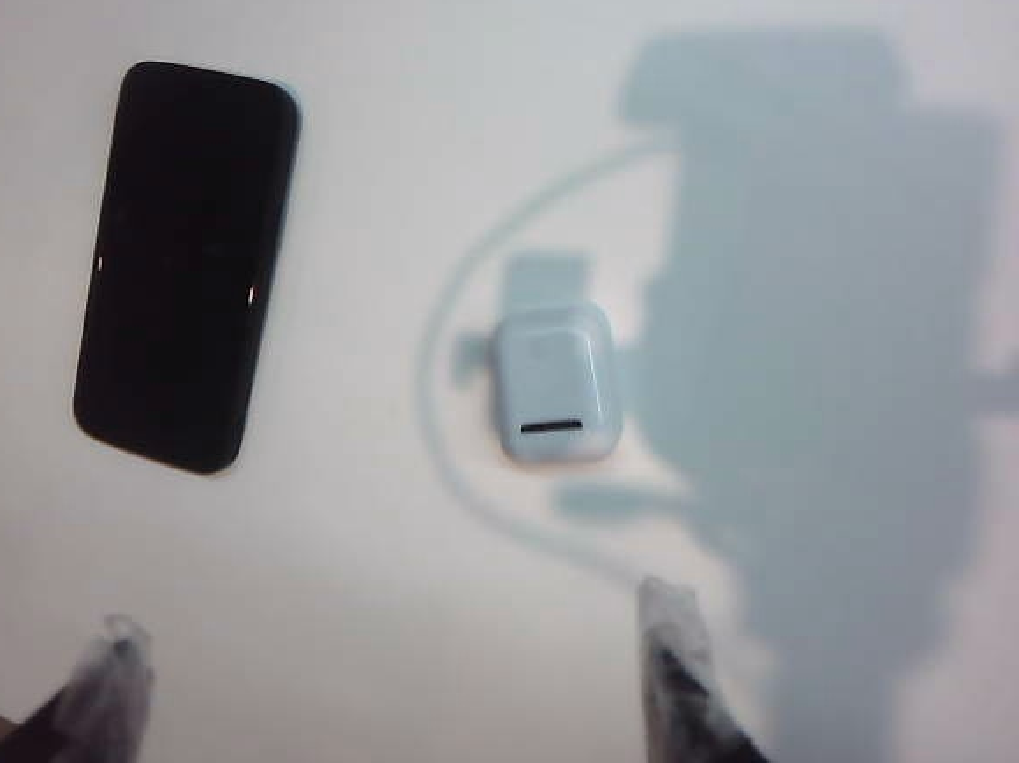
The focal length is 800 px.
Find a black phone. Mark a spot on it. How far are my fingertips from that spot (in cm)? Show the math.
Where the fingertips would meet: at (391, 649), depth ≈ 9.6 cm
Black phone: at (203, 139), depth ≈ 33.2 cm
Forward = object depth - fingertip depth = 33.2 - 9.6 = 23.6 cm
Right of the fingertips ≈ -10.0 cm
Down from the fingertips ≈ -11.9 cm
Straight-line distance = √(forward² + right² + down²) = √(23.6² + (-10.0)² + (-11.9)²) = 28.3 cm
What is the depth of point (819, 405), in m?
0.276
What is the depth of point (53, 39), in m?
0.366
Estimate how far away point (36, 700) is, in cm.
38.4
